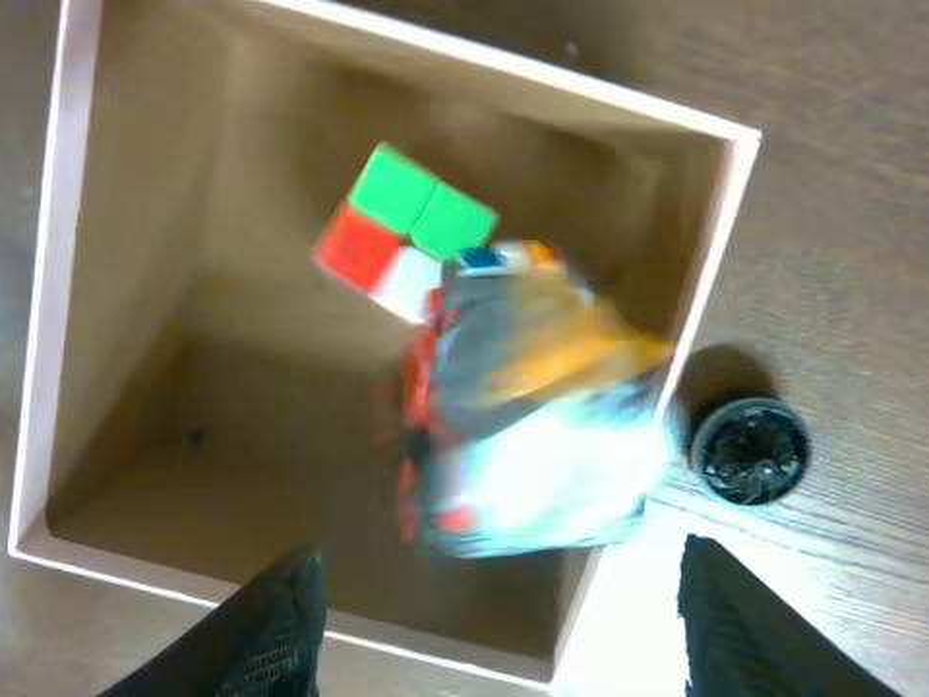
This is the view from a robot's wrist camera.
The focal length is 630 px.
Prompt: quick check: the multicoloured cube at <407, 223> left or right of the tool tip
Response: It's left for the multicoloured cube at <407, 223>.

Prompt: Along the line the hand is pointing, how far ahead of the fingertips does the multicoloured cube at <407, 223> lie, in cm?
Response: About 15.4 cm, forward only.

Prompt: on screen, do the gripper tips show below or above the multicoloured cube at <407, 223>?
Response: In the photo, the gripper tips are below the multicoloured cube at <407, 223>.

